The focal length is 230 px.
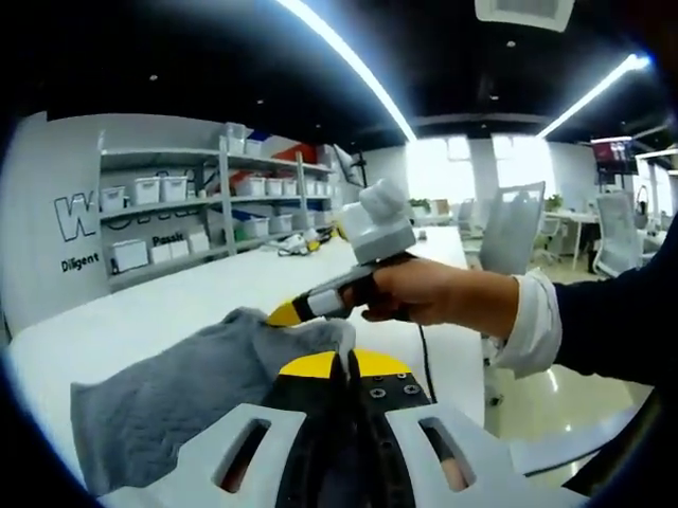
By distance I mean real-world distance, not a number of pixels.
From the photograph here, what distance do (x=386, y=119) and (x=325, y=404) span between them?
16.187 feet

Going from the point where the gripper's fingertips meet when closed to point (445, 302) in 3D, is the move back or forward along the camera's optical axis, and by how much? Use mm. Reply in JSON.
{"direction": "forward", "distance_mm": 53}

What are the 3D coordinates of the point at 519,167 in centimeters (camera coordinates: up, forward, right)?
(205.7, 389.1, 425.3)

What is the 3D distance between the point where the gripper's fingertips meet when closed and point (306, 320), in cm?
9.6

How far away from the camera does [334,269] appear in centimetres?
69.4

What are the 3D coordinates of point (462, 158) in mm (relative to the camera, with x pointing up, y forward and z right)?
(2280, 4522, 2866)

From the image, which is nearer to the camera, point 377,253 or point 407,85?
point 377,253

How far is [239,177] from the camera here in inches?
120.40

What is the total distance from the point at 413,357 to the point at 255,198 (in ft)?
9.530

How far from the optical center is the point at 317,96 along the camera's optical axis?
112.51 inches

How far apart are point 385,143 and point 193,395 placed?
5965mm

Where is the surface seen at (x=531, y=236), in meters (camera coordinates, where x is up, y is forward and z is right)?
(0.056, 0.564, 0.637)

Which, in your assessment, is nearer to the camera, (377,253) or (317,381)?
(317,381)

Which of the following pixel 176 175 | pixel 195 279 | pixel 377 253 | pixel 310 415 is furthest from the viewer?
pixel 176 175

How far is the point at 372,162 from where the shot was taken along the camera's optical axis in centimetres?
544.7

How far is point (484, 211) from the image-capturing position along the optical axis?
177.02 inches

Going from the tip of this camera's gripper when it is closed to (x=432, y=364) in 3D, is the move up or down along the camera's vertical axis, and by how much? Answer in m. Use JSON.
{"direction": "down", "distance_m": 0.077}

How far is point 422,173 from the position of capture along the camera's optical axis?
499.1 centimetres

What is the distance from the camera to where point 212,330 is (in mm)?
283

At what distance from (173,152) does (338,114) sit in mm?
2986

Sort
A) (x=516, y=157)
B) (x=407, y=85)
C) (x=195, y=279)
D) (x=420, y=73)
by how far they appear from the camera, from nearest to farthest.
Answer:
(x=195, y=279) < (x=420, y=73) < (x=407, y=85) < (x=516, y=157)

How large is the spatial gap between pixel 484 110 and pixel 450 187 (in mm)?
2090

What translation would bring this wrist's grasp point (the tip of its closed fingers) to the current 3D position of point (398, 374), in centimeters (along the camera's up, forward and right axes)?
(0.0, -4.1, 2.6)

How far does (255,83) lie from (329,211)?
3062mm

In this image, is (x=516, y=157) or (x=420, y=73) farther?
(x=516, y=157)

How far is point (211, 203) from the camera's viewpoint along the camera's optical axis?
8.429 feet

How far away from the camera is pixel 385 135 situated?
4870 millimetres
